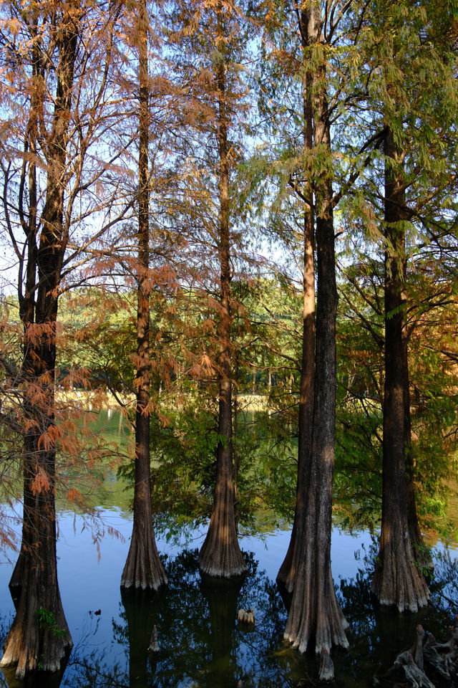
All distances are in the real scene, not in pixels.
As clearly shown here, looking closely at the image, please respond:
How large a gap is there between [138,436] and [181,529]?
218 inches

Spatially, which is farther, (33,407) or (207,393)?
(207,393)

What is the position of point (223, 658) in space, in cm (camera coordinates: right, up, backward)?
(-7, -438, -698)

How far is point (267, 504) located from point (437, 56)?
945 cm

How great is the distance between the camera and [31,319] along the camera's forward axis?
6555 millimetres

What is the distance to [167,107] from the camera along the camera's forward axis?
8.03 metres

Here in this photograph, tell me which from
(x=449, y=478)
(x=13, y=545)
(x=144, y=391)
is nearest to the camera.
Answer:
(x=13, y=545)

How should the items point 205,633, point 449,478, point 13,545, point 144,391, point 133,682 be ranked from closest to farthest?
1. point 13,545
2. point 133,682
3. point 205,633
4. point 144,391
5. point 449,478

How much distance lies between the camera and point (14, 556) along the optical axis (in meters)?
12.0

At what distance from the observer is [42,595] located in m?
6.35

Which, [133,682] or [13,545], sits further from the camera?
[133,682]

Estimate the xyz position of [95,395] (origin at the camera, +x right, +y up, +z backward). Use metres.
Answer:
(-1.42, -0.54, -5.32)

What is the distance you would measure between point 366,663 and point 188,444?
18.3 feet

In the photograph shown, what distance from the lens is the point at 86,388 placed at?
524 cm

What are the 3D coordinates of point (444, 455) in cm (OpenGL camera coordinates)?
(431, -222, -1001)

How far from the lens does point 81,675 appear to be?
6395 millimetres

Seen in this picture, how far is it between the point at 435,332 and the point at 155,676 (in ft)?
28.7

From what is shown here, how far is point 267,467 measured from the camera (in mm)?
11086

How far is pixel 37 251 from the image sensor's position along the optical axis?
6.59 meters

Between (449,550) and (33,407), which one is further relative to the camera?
(449,550)

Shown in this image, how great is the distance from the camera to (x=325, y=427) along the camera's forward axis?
7.01 meters

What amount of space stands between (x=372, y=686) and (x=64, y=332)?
20.1 ft

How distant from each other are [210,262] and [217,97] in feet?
10.8
